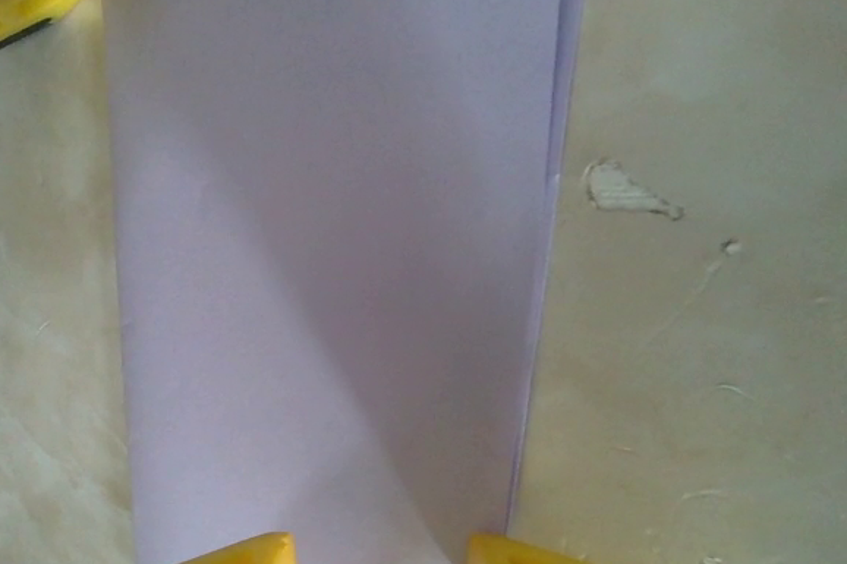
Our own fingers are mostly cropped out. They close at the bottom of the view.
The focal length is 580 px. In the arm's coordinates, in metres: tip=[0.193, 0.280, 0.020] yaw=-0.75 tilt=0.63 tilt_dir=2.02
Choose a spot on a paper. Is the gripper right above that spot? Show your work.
Paper: pixel (334, 202)
Going straight down, the gripper lands at: (418, 530)
Error right in the picture ≈ -0.016 m
Error up in the picture ≈ 0.057 m
Picture right, in the arm's axes = (cos(yaw), sin(yaw)) = (cos(-0.75), sin(-0.75)) = (0.732, -0.682)
Picture up, in the arm's axes = (-sin(yaw), cos(yaw)) = (0.682, 0.732)
Move = error right * picture right + error up * picture up = -0.016 * (0.732, -0.682) + 0.057 * (0.682, 0.732) = (0.027, 0.053) m
New position = tip + move = (0.193, 0.280) + (0.027, 0.053) = (0.220, 0.333) m
Distance to move = sqrt(0.027^2 + 0.053^2) = 0.059 m
Lined up (within 0.02 m)? 0.059 >= 0.02, so no
